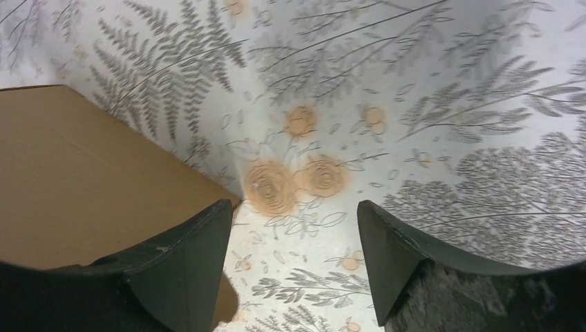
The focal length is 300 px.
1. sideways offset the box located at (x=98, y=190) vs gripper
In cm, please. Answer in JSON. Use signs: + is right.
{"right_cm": -11.3}
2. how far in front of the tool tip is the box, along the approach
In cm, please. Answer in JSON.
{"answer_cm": 1.8}
